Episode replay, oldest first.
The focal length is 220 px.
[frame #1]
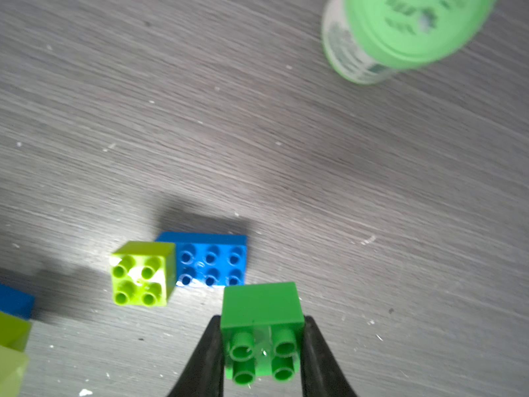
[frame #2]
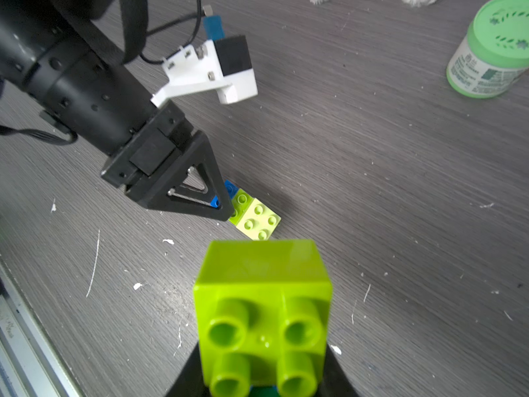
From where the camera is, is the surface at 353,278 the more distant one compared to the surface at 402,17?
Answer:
No
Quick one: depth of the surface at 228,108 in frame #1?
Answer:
0.154 m
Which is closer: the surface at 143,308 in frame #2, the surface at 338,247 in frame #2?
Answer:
The surface at 338,247 in frame #2
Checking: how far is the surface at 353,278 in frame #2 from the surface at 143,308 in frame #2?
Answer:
0.238 m
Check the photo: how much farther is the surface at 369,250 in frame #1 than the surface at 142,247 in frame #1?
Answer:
0.037 m
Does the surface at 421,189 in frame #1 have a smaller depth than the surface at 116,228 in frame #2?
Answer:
Yes
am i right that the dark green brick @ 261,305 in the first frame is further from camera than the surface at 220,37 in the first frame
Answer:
No
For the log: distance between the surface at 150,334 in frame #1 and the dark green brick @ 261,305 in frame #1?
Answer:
0.152 m
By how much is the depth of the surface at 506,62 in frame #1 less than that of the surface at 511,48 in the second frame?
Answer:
0.034 m
